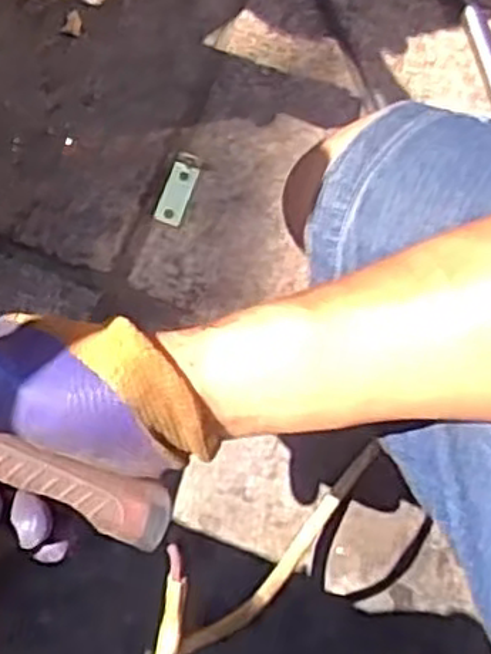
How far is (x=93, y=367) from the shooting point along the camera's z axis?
38.7 centimetres

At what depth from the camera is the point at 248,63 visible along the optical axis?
0.87 m

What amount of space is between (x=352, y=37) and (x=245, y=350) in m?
0.57

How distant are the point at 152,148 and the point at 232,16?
16.2 centimetres

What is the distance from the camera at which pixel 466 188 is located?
48.8 centimetres

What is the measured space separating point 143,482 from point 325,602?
0.43 metres

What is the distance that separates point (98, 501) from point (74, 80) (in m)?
0.55

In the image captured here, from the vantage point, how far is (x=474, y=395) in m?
0.43

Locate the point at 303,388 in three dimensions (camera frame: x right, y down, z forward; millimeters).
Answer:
(26, 27, 414)

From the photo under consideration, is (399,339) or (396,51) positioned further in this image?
(396,51)

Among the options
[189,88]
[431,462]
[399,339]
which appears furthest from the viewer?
[189,88]

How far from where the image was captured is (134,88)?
859 millimetres

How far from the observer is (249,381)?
0.41 meters

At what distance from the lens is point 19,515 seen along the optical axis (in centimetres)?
39.7

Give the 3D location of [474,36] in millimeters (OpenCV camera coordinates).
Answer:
(229, -290, 878)

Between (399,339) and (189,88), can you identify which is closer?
(399,339)

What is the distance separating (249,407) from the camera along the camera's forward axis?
0.41 meters

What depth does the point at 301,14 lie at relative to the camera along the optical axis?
0.88m

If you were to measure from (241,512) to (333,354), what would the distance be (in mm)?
424

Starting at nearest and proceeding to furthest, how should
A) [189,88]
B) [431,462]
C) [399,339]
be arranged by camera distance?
[399,339], [431,462], [189,88]

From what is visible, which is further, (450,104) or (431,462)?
(450,104)

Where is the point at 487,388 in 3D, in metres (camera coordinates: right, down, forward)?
(0.109, 0.026, 0.424)

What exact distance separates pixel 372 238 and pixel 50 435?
210 mm
